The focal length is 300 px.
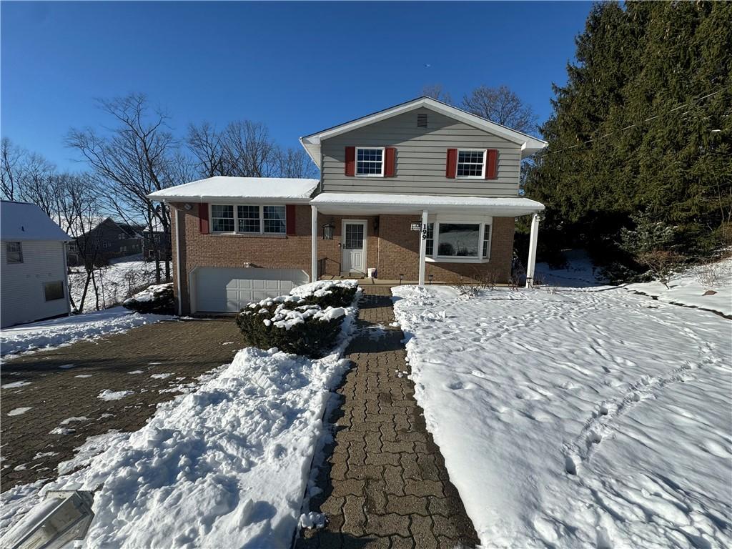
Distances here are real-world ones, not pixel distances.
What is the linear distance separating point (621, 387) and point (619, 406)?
0.62 m

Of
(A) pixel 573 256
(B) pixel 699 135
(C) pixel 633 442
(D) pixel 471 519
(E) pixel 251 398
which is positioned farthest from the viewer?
(A) pixel 573 256

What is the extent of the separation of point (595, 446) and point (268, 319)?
5.17 meters

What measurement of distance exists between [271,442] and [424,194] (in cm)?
1081

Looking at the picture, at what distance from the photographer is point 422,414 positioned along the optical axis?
11.3 feet

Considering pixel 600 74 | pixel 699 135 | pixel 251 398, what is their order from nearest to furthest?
pixel 251 398 → pixel 699 135 → pixel 600 74

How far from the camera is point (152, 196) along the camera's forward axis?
12.4 m

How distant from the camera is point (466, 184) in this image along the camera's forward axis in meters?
12.0

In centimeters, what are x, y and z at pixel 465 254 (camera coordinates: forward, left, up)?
(1212, -408, 81)

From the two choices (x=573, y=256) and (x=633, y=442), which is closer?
(x=633, y=442)

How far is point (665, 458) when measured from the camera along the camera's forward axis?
2664 millimetres

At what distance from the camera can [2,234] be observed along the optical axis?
15.7 metres

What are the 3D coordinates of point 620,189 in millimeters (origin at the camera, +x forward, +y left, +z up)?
(13359, -11506, 3857)

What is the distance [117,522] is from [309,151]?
13279 mm

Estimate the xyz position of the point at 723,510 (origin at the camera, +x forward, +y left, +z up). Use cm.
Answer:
(215, -260, -171)

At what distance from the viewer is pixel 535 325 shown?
21.8ft

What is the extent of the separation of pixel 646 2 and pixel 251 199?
2059cm

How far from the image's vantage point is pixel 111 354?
8.08 metres

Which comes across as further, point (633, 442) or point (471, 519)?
point (633, 442)

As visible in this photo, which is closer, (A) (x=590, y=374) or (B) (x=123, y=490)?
(B) (x=123, y=490)

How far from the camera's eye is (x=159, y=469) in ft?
8.53

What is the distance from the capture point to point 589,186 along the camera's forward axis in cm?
1475

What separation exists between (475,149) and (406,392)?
36.1 feet
